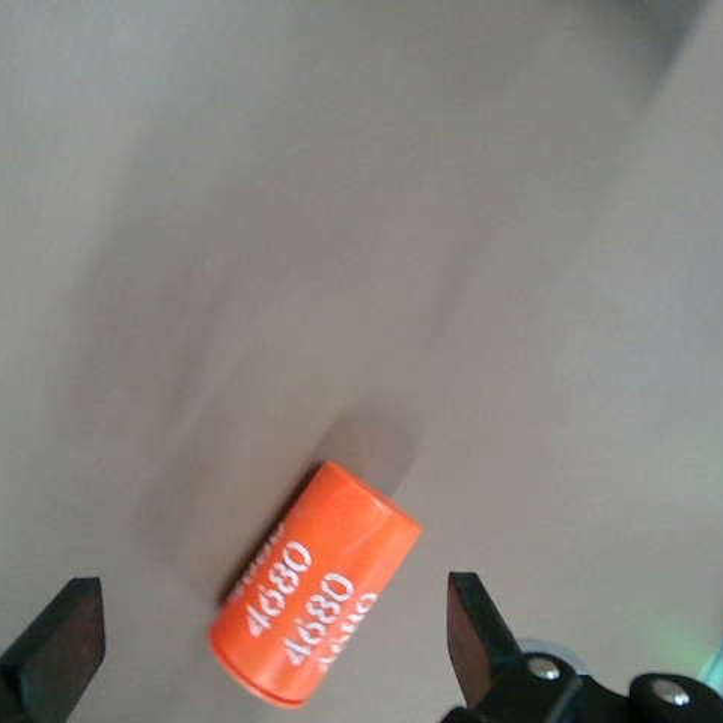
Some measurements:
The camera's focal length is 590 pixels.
> I'm curious how wide the orange cylinder @ (x=302, y=598) is. I need it in inches. Roughly is fine.
approx. 2 inches
> Can u tell how long the orange cylinder @ (x=302, y=598) is
I need it in inches. Roughly is fine.
approx. 3 inches
